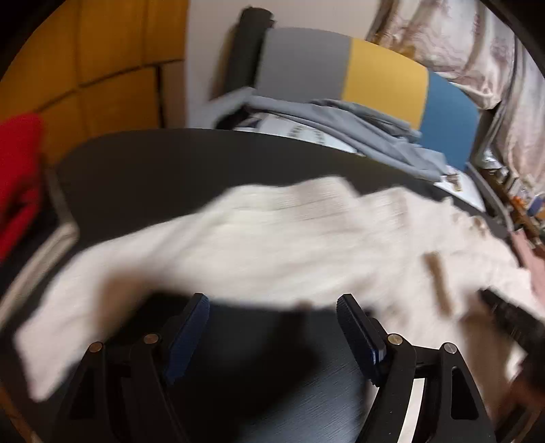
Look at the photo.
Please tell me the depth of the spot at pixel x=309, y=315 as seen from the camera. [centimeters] 14.6 centimeters from the camera.
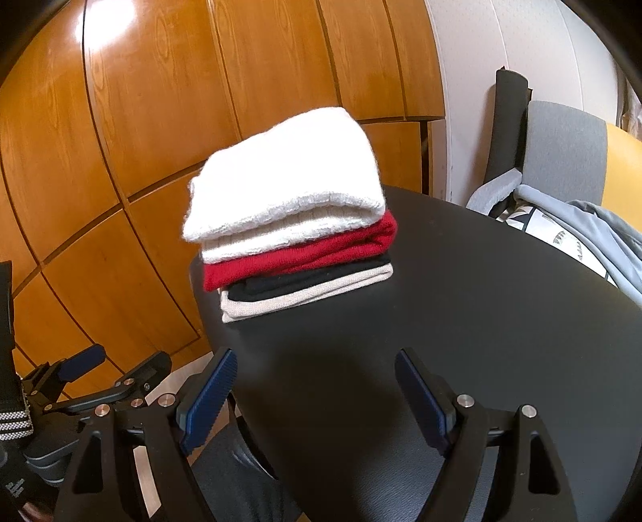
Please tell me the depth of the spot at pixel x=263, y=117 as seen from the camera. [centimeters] 63.2 centimeters from the camera.
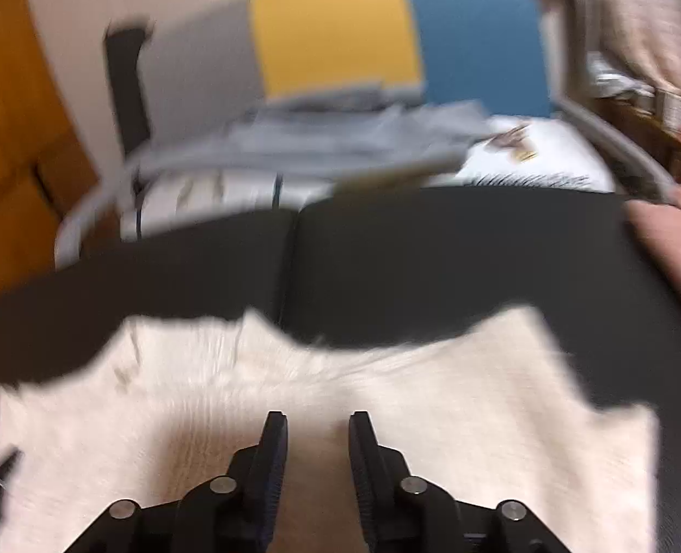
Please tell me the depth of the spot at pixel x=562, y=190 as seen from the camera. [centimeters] 30.9 centimeters from the camera.
